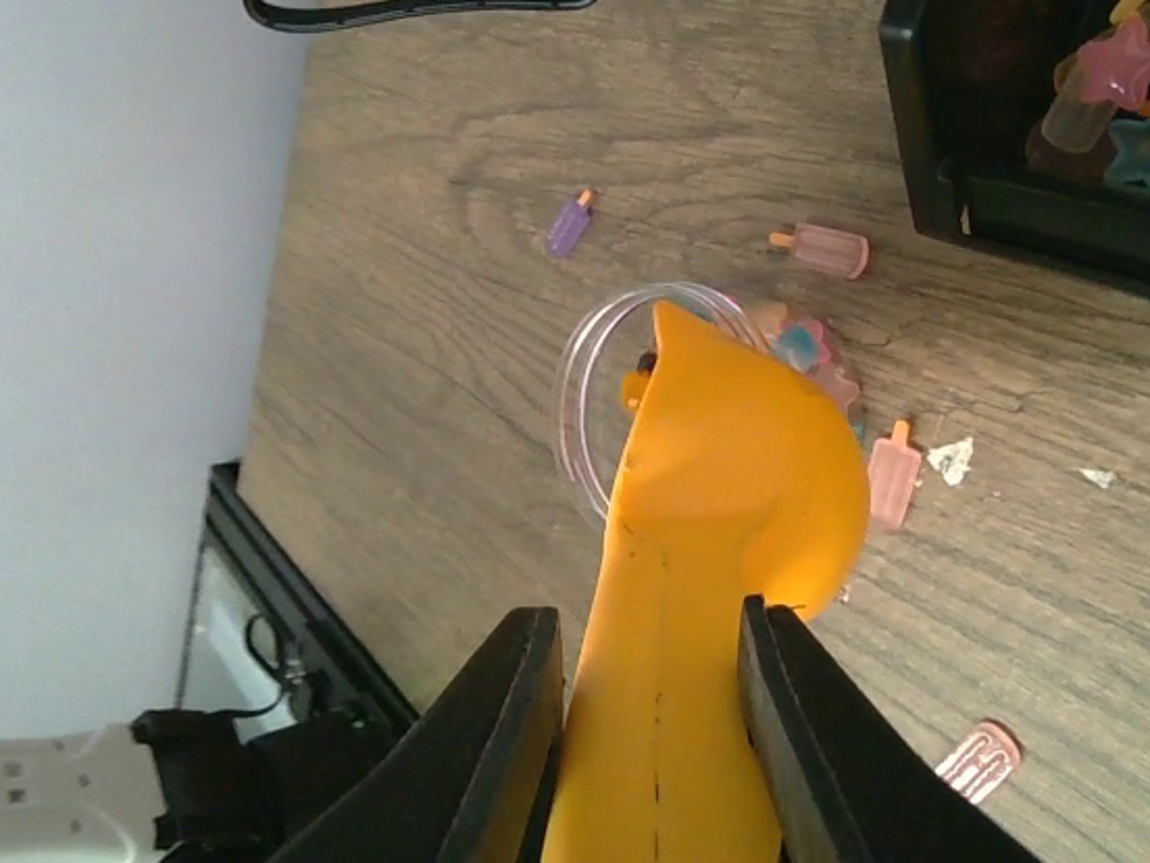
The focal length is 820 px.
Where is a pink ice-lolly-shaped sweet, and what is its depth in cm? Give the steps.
Location: (896, 465)
Edge pixels: (894, 424), (894, 528)
Apparent size = 528 - 424 = 104 px
Actual size ≈ 3.3 cm
Depth = focal length · actual size / apparent size = 820 · 3.3 / 104 = 26.0 cm
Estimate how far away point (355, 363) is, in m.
0.50
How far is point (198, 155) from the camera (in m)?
0.58
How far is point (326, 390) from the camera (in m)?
0.53
